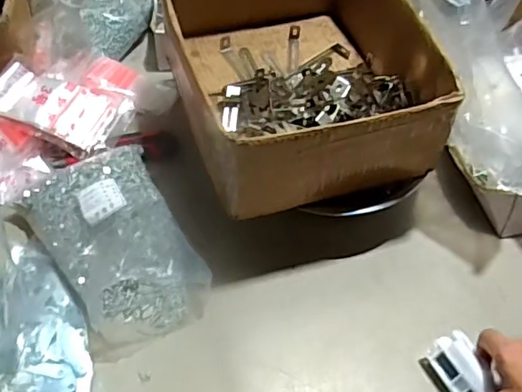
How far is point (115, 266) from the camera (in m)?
0.575
